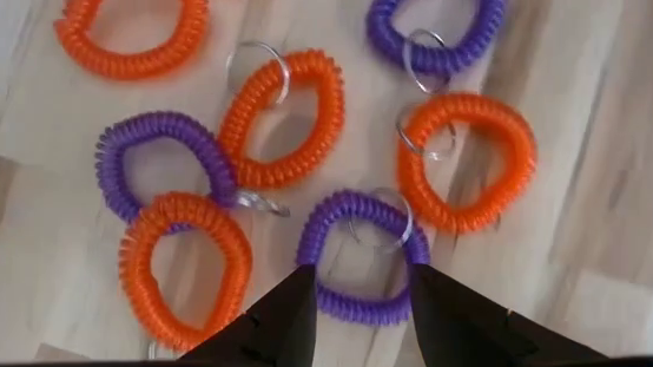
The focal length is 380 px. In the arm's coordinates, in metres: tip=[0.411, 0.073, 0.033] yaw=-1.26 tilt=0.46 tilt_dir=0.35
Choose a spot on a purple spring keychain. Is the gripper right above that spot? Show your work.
Purple spring keychain: at (348, 204)
Spot straight below the gripper: (362, 270)
Gap right in the picture: about -0.006 m
Gap up in the picture: about 0.024 m
Picture right, in the arm's axes = (cos(yaw), sin(yaw)) = (cos(-1.26), sin(-1.26)) = (0.306, -0.952)
Picture up, in the arm's axes = (-sin(yaw), cos(yaw)) = (0.952, 0.306)
Move = gap right * picture right + gap up * picture up = -0.006 * (0.306, -0.952) + 0.024 * (0.952, 0.306) = (0.021, 0.013) m
New position = tip + move = (0.411, 0.073) + (0.021, 0.013) = (0.432, 0.086) m
Length of the move = sqrt(0.021^2 + 0.013^2) = 0.025 m
Lined up (within 0.02 m)? 0.025 >= 0.02, so no
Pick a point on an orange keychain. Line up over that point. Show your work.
Orange keychain: at (469, 107)
Spot straight below the gripper: (362, 270)
Gap right in the picture: about 0.039 m
Gap up in the picture: about 0.061 m
Picture right, in the arm's axes = (cos(yaw), sin(yaw)) = (cos(-1.26), sin(-1.26)) = (0.306, -0.952)
Picture up, in the arm's axes = (-sin(yaw), cos(yaw)) = (0.952, 0.306)
Move = gap right * picture right + gap up * picture up = 0.039 * (0.306, -0.952) + 0.061 * (0.952, 0.306) = (0.070, -0.018) m
New position = tip + move = (0.411, 0.073) + (0.070, -0.018) = (0.481, 0.055) m
Length of the move = sqrt(0.070^2 + (-0.018)^2) = 0.072 m
Lined up to begin with (within 0.02 m)? 0.072 >= 0.02, so no
